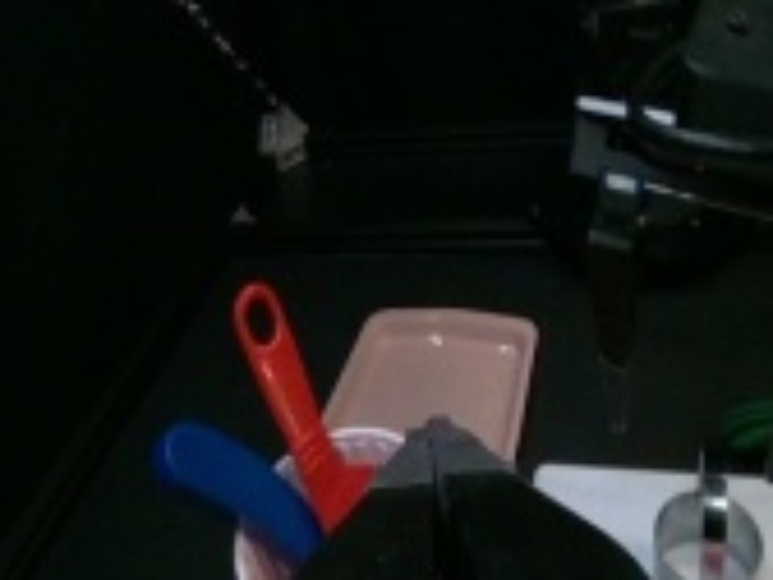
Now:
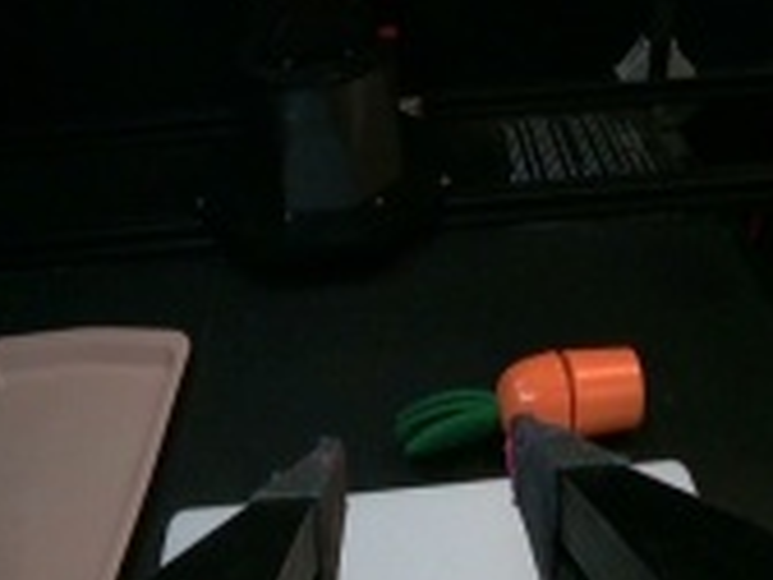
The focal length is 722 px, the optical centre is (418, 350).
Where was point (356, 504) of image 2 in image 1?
[687, 482]
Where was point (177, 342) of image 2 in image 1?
[527, 329]
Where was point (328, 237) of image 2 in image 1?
[652, 251]
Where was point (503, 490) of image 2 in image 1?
out of view
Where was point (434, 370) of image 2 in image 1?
[750, 379]
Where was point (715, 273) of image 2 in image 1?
out of view
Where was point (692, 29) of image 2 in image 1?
out of view
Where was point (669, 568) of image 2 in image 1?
on the gripper
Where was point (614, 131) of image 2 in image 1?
out of view
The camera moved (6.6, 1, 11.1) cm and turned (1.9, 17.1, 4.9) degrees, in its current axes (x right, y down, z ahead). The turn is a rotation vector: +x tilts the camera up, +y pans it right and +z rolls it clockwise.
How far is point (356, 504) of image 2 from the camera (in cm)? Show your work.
Same point in image 1: (687, 482)
Lens distortion: small, but non-square pixels can throw off triangulation
Estimated depth: about 36.4 cm
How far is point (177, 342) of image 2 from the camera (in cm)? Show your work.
Same point in image 1: (527, 329)
Lens distortion: small
Corrected for the turn = (527, 329) rotated by (-1.9, -17.1, -4.9) degrees = (309, 353)
Parallax in x = 309 - 177 = 132 px
Pixels from centre = 309 - 418 = -109 px
Depth = (focal length * move right - pixels from centre * move ahead) / parallax = (722 * 6.6 - (-109) * 11.1) / 132 = (4765.2 - (-1209.9)) / 132 = 5975.1 / 132 = 45.3 cm
